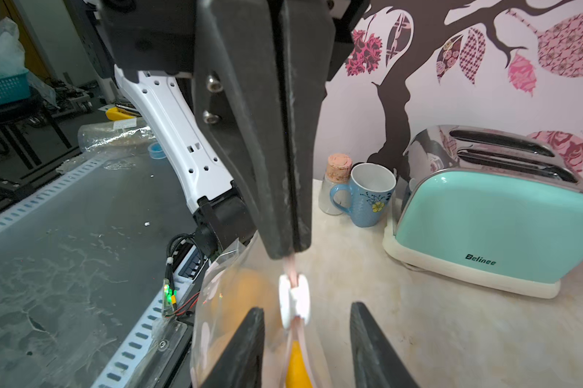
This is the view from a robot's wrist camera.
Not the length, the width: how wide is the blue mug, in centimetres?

11.1

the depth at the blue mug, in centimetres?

46.2

